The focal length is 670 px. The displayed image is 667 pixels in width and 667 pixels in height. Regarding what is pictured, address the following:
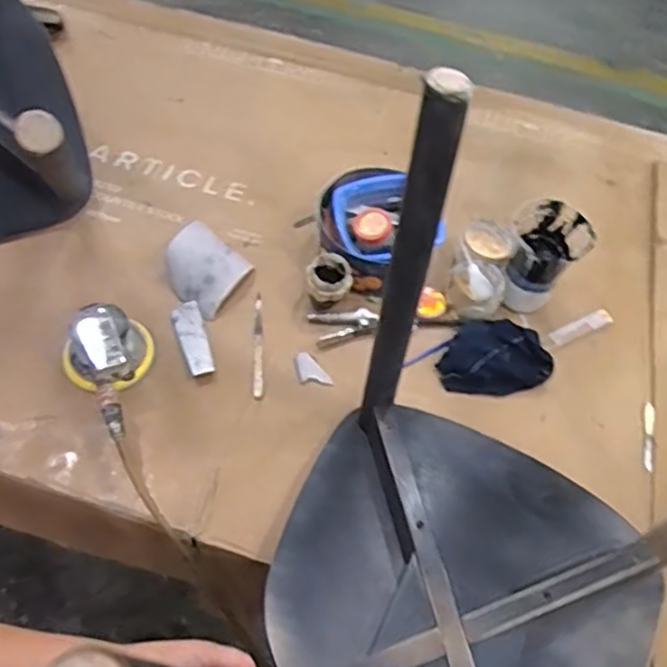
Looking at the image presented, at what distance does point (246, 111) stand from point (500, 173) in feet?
1.510

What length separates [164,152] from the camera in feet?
3.800

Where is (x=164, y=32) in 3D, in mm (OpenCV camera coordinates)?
(-315, -559, 1239)

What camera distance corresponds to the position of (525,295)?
993mm

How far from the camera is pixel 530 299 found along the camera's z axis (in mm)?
1000

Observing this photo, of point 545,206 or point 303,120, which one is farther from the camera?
point 303,120

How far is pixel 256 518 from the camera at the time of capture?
0.806 meters

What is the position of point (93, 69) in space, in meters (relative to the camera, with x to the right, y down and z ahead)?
(-0.425, -0.468, 1.179)

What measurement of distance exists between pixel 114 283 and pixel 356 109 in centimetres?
54.5

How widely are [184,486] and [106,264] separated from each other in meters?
0.395

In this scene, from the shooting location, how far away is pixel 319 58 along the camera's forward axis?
126.7 cm

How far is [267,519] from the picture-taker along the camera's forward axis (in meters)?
0.803

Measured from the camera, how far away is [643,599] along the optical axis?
2.515 feet

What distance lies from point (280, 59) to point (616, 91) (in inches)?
62.48

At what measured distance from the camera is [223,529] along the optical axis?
804mm

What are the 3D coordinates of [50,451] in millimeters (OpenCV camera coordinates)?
(-353, 147, 831)

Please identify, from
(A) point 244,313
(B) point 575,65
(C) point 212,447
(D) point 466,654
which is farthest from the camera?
(B) point 575,65

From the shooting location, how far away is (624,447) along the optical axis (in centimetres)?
89.4

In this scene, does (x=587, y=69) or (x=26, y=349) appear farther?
(x=587, y=69)

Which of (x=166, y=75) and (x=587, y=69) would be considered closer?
(x=166, y=75)

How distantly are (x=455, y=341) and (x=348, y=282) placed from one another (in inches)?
6.76

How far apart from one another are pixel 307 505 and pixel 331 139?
68.6 cm

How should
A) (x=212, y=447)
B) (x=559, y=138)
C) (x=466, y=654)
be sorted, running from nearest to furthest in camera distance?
1. (x=466, y=654)
2. (x=212, y=447)
3. (x=559, y=138)
